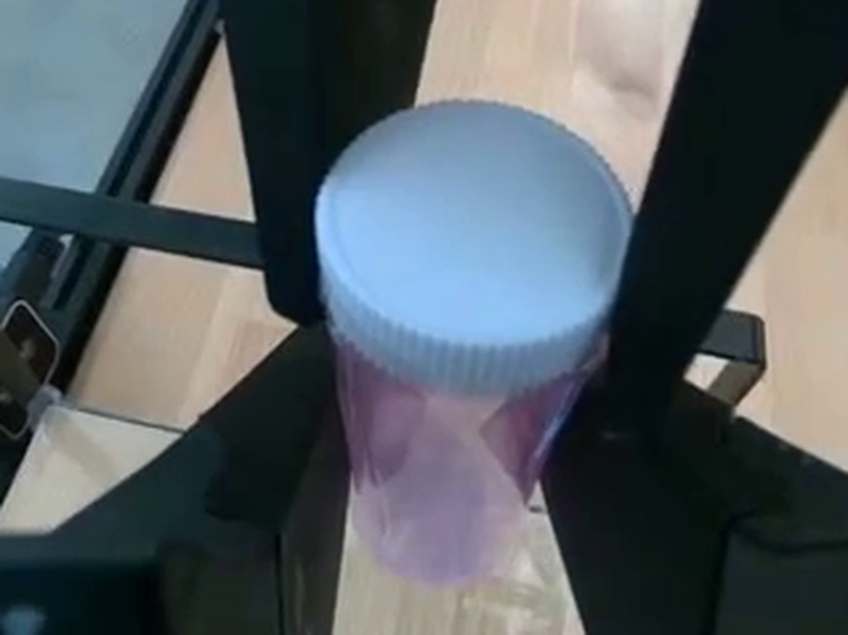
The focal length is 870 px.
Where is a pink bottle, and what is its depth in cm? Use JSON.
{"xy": [471, 203], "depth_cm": 7.4}
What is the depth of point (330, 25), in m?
0.074
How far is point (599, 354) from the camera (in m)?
0.073
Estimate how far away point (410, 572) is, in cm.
10.8
